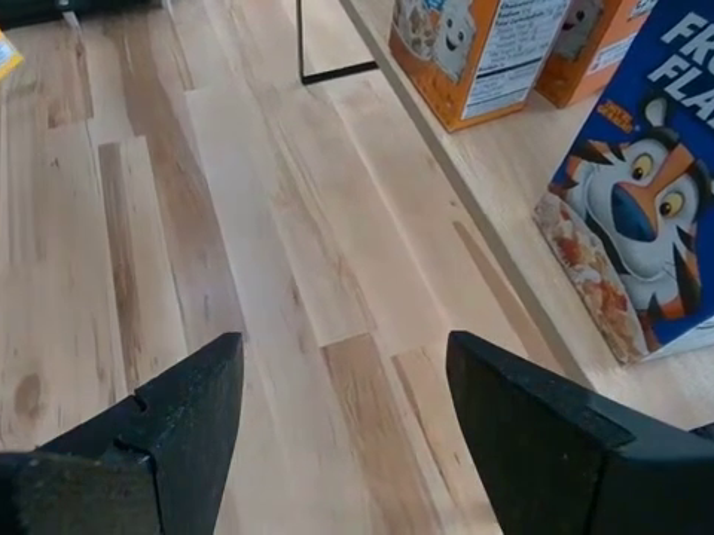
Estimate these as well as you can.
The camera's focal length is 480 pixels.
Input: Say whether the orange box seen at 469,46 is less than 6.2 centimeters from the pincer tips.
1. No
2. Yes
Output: 1
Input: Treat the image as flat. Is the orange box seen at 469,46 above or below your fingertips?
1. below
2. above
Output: 2
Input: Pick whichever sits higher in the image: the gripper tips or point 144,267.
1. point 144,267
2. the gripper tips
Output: 1
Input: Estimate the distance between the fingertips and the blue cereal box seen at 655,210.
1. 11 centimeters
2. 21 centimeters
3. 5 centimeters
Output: 1
